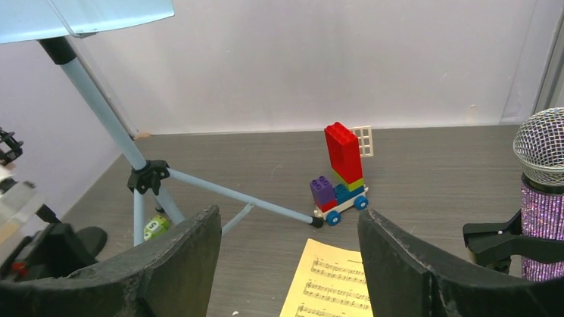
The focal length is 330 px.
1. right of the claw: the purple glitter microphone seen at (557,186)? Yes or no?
yes
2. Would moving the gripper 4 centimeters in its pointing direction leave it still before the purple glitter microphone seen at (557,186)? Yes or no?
yes
